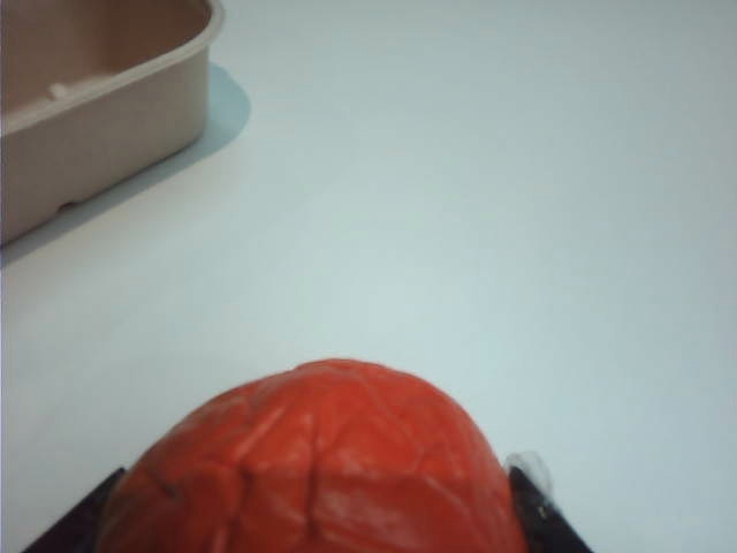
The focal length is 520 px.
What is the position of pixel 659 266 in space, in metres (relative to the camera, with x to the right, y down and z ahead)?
(0.102, -0.003, 0.188)

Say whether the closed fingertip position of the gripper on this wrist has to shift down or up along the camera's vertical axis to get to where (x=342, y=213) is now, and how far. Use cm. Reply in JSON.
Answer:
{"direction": "up", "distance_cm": 6.1}

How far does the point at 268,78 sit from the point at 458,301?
16.3 cm

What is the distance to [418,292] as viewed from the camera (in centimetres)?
18.1

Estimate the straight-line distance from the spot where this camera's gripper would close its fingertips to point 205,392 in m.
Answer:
0.07

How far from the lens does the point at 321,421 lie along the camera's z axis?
8.1 cm

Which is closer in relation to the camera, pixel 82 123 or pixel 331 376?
pixel 331 376

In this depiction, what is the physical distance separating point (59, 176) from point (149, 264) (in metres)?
0.04

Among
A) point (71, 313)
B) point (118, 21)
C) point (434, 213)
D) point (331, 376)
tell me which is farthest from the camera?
point (118, 21)

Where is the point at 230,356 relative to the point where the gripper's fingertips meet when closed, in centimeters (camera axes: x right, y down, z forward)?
(-3.6, -1.2, 6.9)

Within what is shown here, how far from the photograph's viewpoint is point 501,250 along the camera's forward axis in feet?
0.63

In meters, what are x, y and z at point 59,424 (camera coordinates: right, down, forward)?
(-0.090, 0.043, 0.150)

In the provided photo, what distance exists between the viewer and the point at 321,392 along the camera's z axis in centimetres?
8.7

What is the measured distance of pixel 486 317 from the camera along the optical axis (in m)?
0.17

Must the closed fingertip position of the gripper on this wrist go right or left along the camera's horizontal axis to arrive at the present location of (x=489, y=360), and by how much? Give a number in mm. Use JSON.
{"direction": "right", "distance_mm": 45}

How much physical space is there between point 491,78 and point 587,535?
8.42 inches

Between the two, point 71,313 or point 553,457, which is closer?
point 553,457

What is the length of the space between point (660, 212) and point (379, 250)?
112 mm

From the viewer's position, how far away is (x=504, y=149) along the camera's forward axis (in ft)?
0.76

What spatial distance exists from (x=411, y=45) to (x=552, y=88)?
8.1cm

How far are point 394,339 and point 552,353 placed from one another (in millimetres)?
50

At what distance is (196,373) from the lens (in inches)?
6.33

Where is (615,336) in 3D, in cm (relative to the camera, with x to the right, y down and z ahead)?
(7.7, 2.0, 16.9)

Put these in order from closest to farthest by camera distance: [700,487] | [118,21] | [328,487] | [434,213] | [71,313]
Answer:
[328,487] < [700,487] < [71,313] < [434,213] < [118,21]

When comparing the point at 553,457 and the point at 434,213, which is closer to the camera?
the point at 553,457

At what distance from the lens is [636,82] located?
0.27m

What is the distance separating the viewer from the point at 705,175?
219 millimetres
